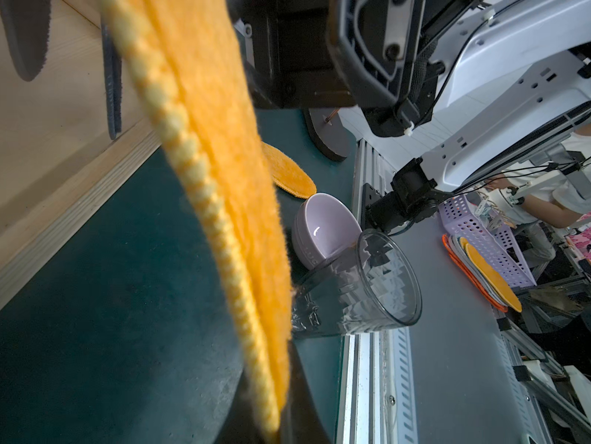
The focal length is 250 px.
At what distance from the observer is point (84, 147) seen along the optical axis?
0.779 ft

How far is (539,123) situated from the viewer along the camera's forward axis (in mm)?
357

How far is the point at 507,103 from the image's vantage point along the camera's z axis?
14.34 inches

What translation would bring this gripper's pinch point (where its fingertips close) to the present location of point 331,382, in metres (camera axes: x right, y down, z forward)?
(0.049, 0.130, 0.209)

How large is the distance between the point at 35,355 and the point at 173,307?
0.096 meters

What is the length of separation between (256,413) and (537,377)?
2.749ft

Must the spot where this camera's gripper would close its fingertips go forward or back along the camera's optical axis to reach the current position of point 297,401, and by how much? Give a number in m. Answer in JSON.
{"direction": "back", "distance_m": 0.031}

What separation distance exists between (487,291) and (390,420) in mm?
542

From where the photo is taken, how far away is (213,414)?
0.215 meters

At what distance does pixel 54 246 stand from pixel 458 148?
20.57 inches

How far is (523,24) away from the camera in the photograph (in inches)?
9.32

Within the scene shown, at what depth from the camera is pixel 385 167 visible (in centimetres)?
73.9

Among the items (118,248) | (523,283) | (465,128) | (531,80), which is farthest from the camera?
(523,283)

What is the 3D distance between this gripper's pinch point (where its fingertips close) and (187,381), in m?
0.167

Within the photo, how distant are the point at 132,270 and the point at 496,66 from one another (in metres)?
0.390

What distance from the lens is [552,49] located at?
25.2 centimetres

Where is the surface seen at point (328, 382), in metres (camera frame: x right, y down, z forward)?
(0.037, 0.176, 0.303)

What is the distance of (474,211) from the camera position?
2.928ft

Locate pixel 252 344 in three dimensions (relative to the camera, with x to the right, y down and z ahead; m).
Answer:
(-0.011, 0.028, 0.061)

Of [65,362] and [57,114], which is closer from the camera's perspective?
[65,362]

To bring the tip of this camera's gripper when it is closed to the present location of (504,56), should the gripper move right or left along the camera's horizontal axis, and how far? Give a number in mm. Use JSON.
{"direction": "right", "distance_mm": 203}

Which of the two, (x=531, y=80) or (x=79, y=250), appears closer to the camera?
(x=79, y=250)

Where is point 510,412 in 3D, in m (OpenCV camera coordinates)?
(0.407, 0.340, 0.525)

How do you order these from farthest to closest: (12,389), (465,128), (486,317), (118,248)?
1. (486,317)
2. (465,128)
3. (118,248)
4. (12,389)

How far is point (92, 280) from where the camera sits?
7.85 inches

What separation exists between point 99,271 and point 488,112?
52.2 cm
